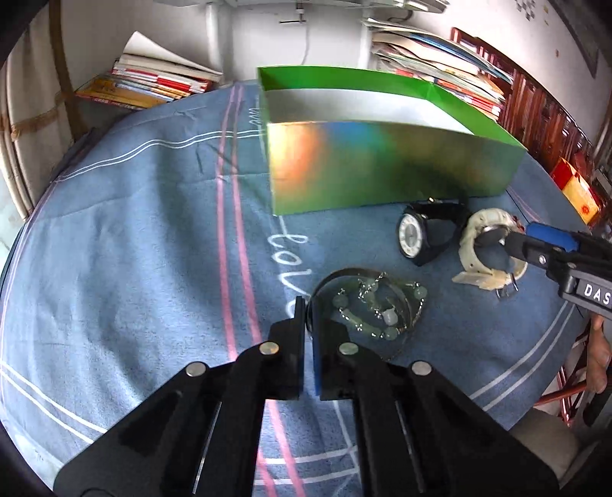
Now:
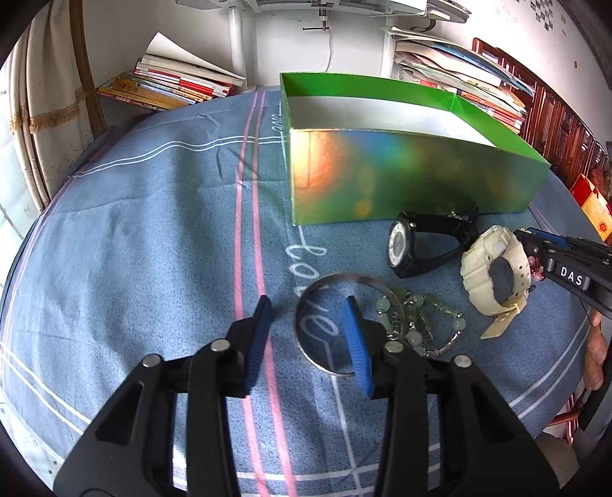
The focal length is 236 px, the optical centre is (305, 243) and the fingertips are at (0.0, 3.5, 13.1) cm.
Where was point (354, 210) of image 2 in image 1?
[333, 198]
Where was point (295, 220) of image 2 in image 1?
[275, 211]
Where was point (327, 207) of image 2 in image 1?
[306, 196]
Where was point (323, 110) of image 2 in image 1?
[300, 102]
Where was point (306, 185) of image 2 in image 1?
[285, 177]
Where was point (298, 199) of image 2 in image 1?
[277, 190]
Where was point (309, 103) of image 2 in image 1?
[286, 96]
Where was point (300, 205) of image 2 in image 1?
[279, 196]
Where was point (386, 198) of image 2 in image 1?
[364, 186]
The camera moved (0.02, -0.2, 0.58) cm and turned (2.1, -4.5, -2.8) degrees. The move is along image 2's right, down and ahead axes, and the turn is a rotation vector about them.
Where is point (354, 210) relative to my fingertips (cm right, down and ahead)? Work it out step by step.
Match in image 1: (333, 198)
Lens distortion: small
With the camera's turn undone = (333, 198) rotated by (-2.1, 4.5, 2.8) degrees = (354, 208)
Disparity in y = 208 - 210 = -2 px, too small to triangulate
Estimated depth: about 16.0 cm
Right of the camera = (x - centre x) * depth / focal length = (354 - 305) * 16.0 / 236 = 3.3 cm
Down from the camera = (y - centre y) * depth / focal length = (210 - 243) * 16.0 / 236 = -2.2 cm
From the fingertips = (right, down, depth) - fingertips = (3.3, -2.2, 16.0) - (0.0, 3.5, 13.1) = (3.3, -5.7, 2.9) cm
Is that point where the fingertips would close? no
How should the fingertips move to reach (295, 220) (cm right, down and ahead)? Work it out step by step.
Match in image 1: (275, 211)
Lens distortion: small
With the camera's turn undone = (275, 211) rotated by (-2.1, 4.5, 2.8) degrees = (295, 219)
Disparity in y = 219 - 220 = -1 px, too small to triangulate
Estimated depth: about 16.3 cm
Right of the camera = (x - centre x) * depth / focal length = (295 - 305) * 16.3 / 236 = -0.7 cm
Down from the camera = (y - centre y) * depth / focal length = (220 - 243) * 16.3 / 236 = -1.6 cm
From the fingertips = (right, down, depth) - fingertips = (-0.7, -1.6, 16.3) - (0.0, 3.5, 13.1) = (-0.7, -5.1, 3.2) cm
Is that point where the fingertips would close? no
